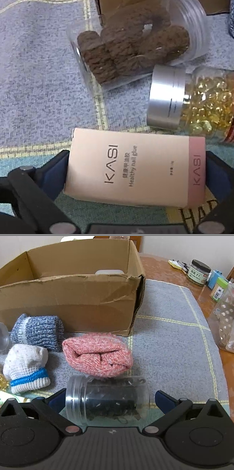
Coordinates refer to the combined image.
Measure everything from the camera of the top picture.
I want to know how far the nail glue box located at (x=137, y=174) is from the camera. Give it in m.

0.125 metres.

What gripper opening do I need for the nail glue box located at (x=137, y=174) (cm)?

3.9 centimetres.

